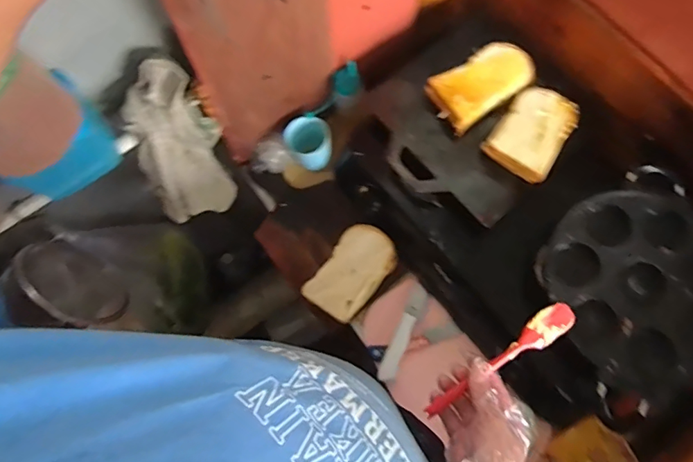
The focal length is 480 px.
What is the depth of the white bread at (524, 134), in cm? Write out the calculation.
Edge pixels: (557, 92), (509, 171)
Real size ≈ 14.6 cm
Apparent size = √((557 − 509)² + (171 − 92)²) = 92 px
Distance = focal length × real size / apparent size = 480 × 14.6 / 92 = 76.2 cm
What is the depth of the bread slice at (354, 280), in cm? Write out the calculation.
Edge pixels: (383, 232), (322, 310)
Real size ≈ 16.5 cm
Apparent size = √((383 − 322)² + (310 − 232)²) = 99 px
Distance = focal length × real size / apparent size = 480 × 16.5 / 99 = 80.0 cm
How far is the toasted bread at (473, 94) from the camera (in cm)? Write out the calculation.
Edge pixels: (439, 116), (525, 51)
Real size ≈ 17.6 cm
Apparent size = √((525 − 439)² + (116 − 51)²) = 108 px
Distance = focal length × real size / apparent size = 480 × 17.6 / 108 = 78.2 cm
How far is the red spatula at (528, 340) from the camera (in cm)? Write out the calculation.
Edge pixels: (428, 417), (571, 309)
Real size ≈ 19.9 cm
Apparent size = √((571 − 428)² + (417 − 309)²) = 179 px
Distance = focal length × real size / apparent size = 480 × 19.9 / 179 = 53.4 cm
